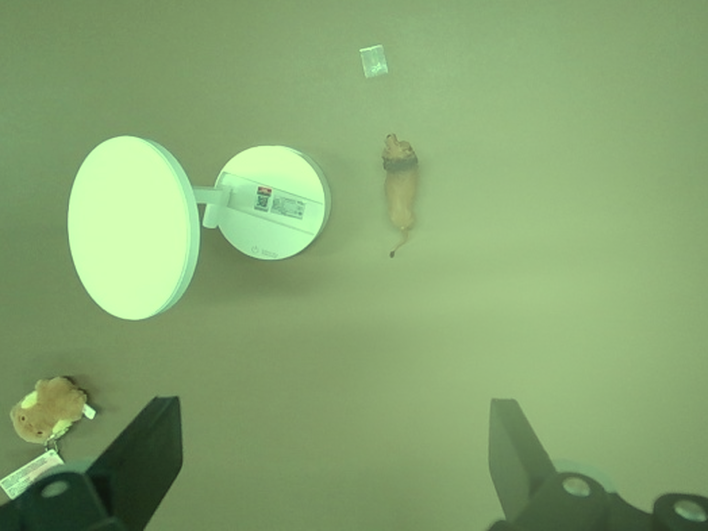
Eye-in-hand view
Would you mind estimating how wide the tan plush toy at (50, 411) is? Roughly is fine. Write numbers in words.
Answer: Six centimetres.
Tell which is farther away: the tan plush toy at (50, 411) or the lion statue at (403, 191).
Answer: The tan plush toy.
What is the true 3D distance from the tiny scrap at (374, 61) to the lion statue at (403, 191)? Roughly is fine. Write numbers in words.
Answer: Fourteen centimetres.
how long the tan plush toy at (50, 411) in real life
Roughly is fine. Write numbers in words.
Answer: Eight centimetres.
